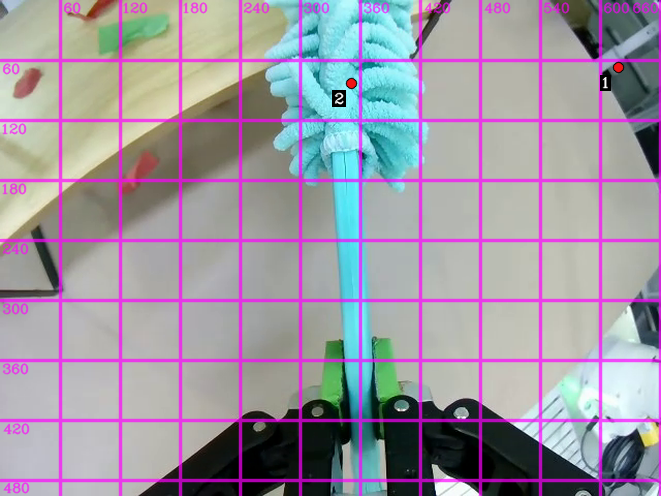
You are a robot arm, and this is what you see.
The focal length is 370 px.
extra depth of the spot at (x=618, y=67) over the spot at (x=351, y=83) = 1.547 metres
